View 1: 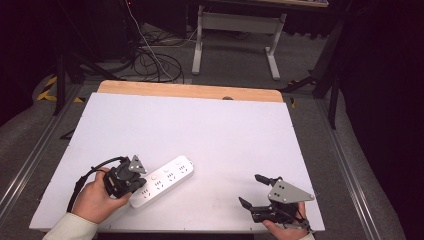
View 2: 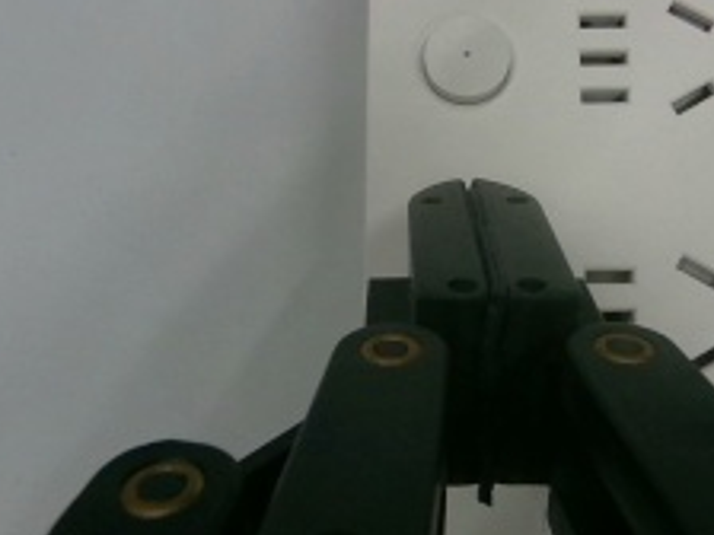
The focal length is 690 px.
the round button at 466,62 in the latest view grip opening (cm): 1.5
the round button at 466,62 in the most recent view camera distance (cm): 11.4
